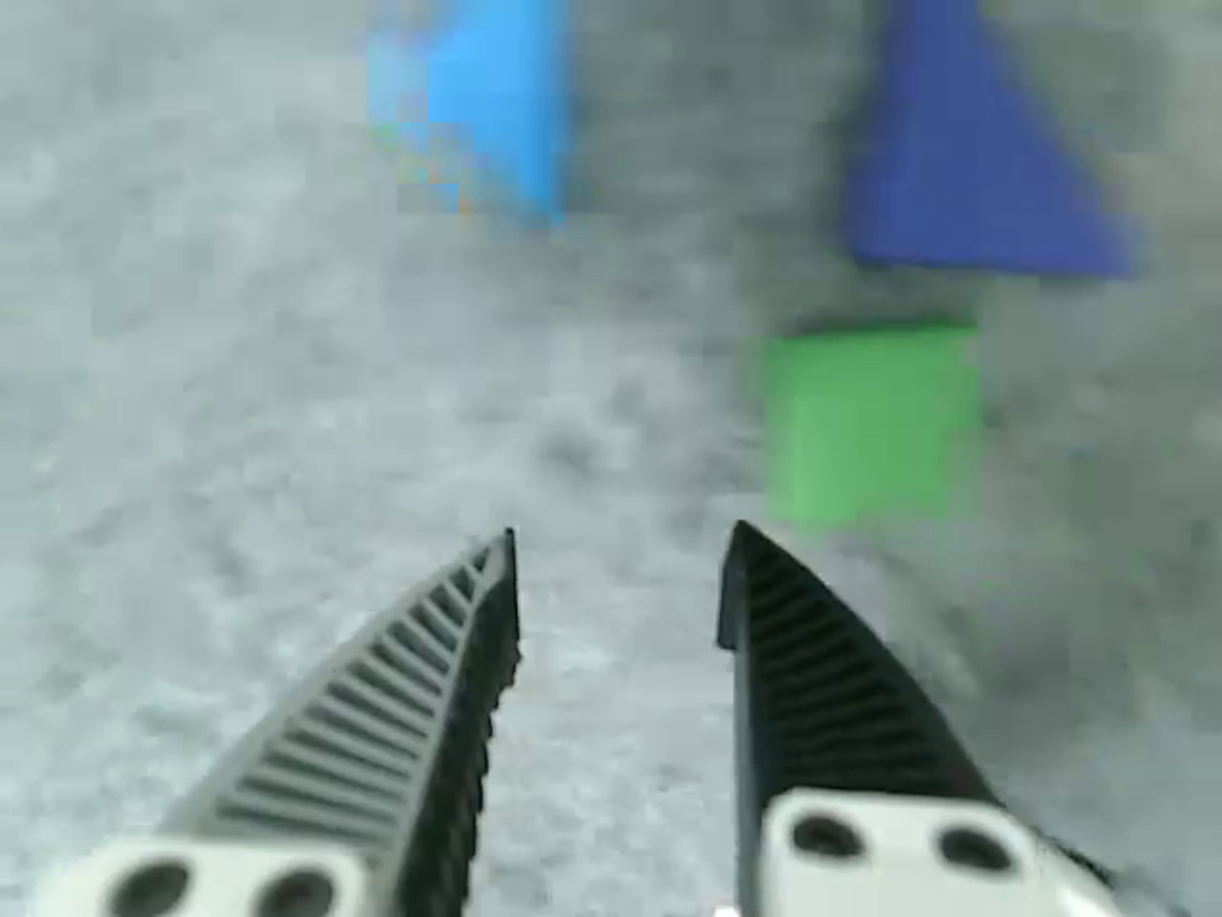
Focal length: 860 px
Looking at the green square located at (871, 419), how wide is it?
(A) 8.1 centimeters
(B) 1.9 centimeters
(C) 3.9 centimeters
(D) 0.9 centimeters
C
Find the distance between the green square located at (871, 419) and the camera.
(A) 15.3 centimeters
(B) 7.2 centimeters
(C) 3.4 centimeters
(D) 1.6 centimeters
A
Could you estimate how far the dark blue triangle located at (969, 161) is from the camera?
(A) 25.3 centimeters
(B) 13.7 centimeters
B
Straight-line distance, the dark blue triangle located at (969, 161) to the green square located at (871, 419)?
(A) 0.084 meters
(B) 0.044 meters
B
